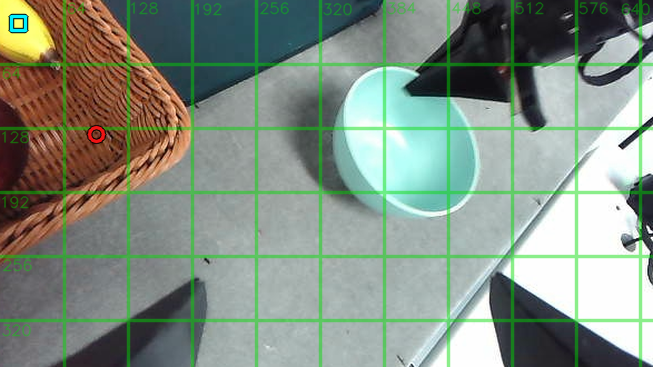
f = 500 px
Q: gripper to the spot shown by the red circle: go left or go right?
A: Left!
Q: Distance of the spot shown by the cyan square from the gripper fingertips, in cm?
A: About 30.7cm straight-line.
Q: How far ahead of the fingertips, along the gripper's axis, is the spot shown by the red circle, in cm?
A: Roughly 22.9cm ahead of the tips.
